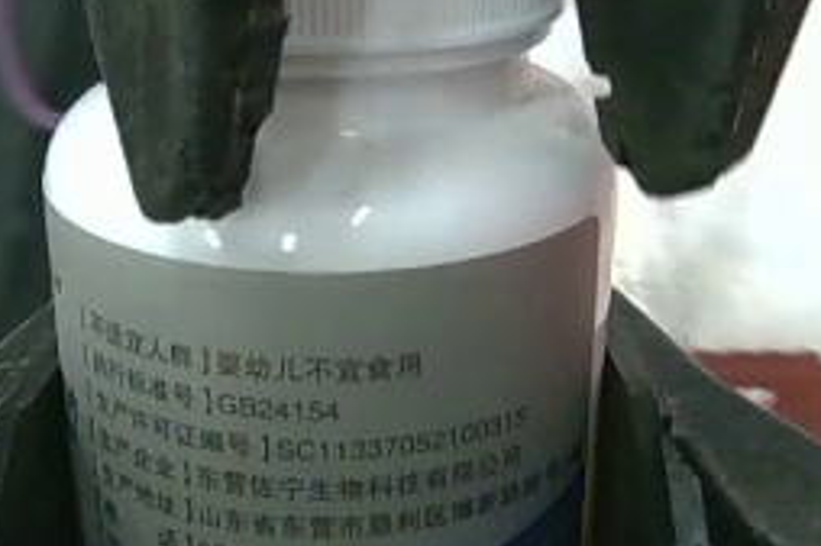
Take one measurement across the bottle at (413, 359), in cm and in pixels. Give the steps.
Actual size ≈ 4.5 cm
Edge pixels: (66, 392), (604, 341)
Apparent size = √((604 − 66)² + (392 − 341)²) = 540 px
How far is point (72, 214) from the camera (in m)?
0.099
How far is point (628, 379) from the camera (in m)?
0.111
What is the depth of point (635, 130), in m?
0.098
